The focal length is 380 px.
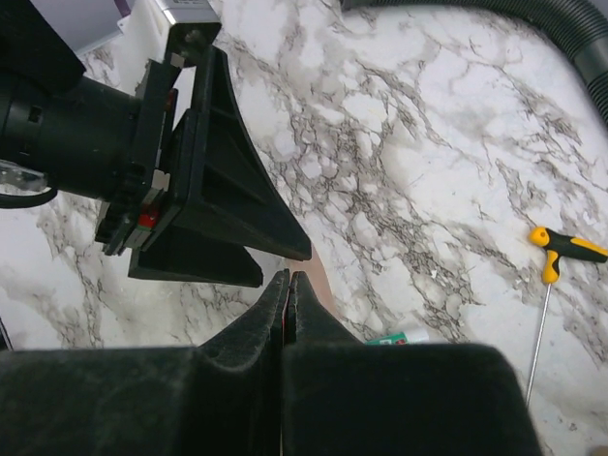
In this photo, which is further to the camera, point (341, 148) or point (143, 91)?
point (341, 148)

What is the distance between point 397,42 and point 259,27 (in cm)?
17.5

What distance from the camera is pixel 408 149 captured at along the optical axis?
0.43 metres

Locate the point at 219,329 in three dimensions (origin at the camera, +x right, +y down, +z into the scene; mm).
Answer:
(-85, 102, 382)

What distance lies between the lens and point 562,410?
0.35 m

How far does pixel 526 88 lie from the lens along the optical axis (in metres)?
0.45

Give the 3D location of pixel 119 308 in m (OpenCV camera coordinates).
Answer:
(-0.190, 0.083, 0.391)

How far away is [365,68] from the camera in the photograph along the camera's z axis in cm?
46.3

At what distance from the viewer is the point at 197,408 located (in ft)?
0.12

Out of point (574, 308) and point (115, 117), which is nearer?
point (115, 117)

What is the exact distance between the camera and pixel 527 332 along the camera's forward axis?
0.37m

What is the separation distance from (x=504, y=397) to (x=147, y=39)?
25.2cm

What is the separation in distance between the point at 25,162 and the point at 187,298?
0.25 m

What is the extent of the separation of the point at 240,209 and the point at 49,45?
0.339ft

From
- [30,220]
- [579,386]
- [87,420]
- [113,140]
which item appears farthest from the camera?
[30,220]

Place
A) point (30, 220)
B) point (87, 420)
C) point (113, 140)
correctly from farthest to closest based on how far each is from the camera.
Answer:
1. point (30, 220)
2. point (113, 140)
3. point (87, 420)

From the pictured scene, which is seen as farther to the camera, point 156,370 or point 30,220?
point 30,220

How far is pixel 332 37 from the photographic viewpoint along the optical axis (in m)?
0.48

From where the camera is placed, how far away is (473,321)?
37.5 cm

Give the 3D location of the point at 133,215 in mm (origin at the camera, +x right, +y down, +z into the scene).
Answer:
(-76, -6, 169)

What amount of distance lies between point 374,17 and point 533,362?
1.441 feet

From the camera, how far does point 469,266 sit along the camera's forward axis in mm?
391

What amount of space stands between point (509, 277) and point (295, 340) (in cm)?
37.4
